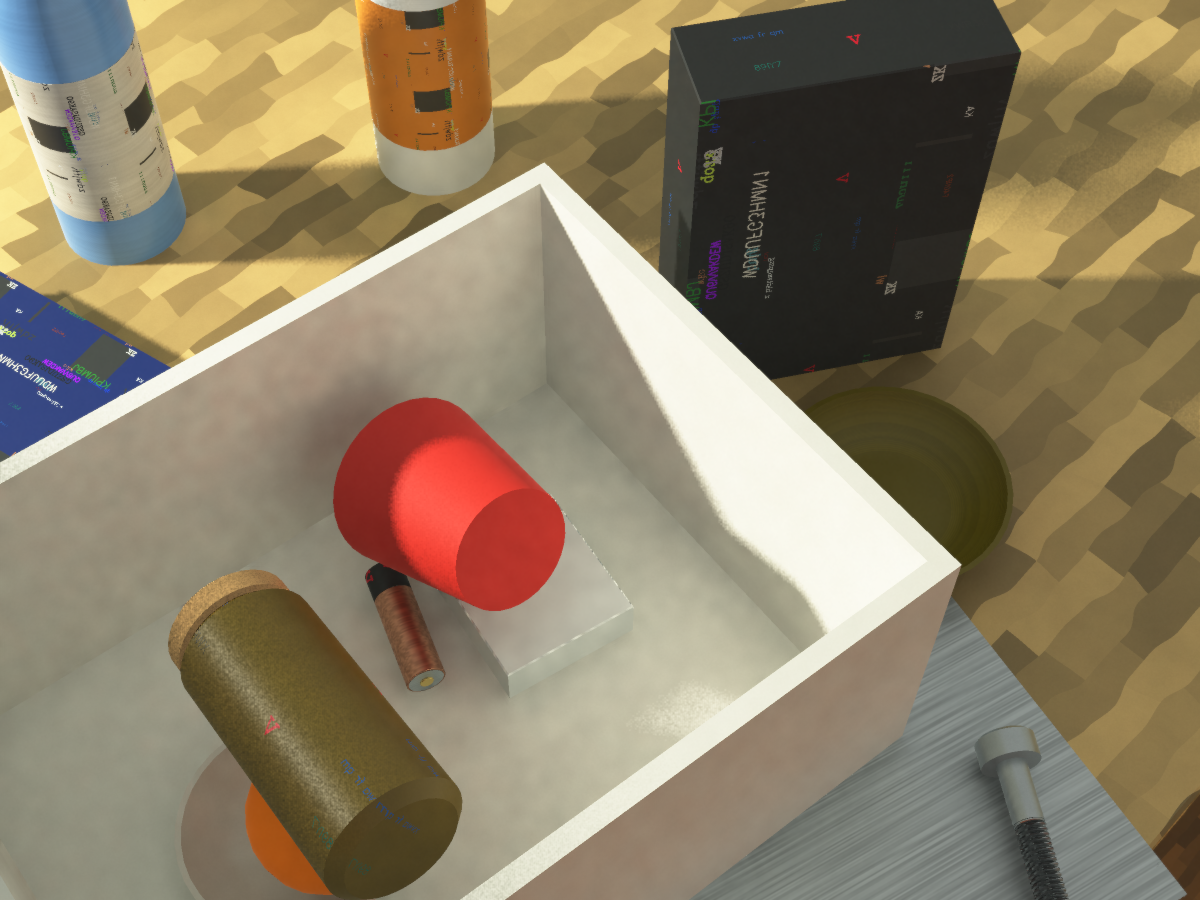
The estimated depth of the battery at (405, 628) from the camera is 883 mm.
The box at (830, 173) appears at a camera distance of 869 mm.
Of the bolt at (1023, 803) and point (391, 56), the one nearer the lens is the bolt at (1023, 803).
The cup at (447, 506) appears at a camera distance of 807 mm.
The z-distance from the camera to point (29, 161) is 1104 mm.
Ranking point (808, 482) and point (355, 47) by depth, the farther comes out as point (355, 47).
